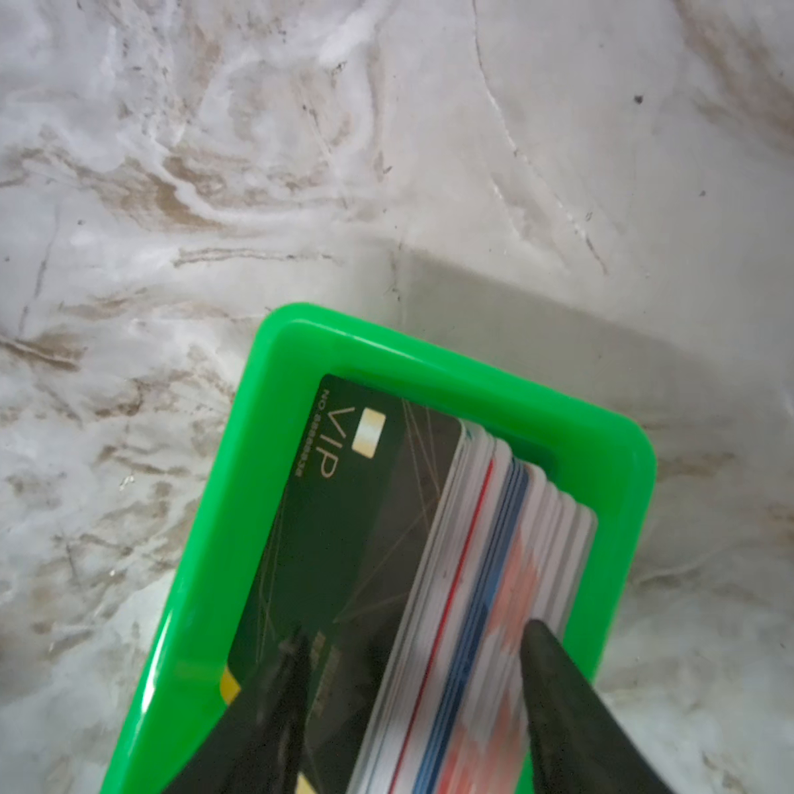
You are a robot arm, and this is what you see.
**With respect to the gripper, is the green tray at pixel (163, 732) located on the left or on the right? Reply in plain English.**
Confirmed: left.

**To have my jaws aim straight at the green tray at pixel (163, 732), which way in my camera view: up or down? Reply in plain English.**
Shift down.

